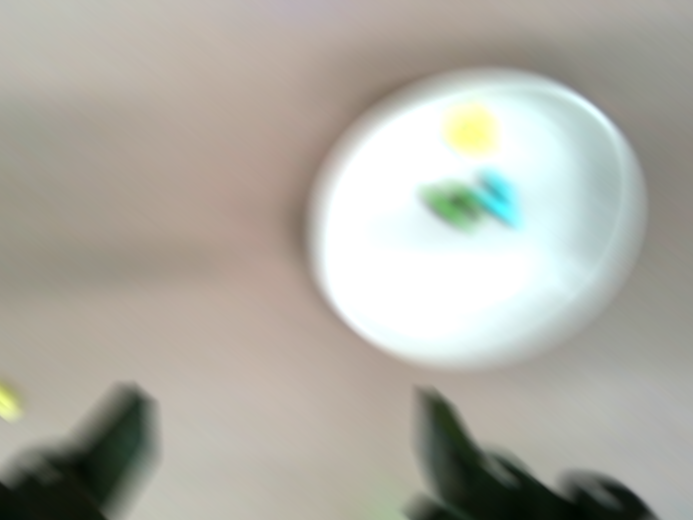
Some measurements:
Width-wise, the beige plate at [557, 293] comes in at 20 centimeters.
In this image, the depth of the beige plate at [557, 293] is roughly 32 centimeters.
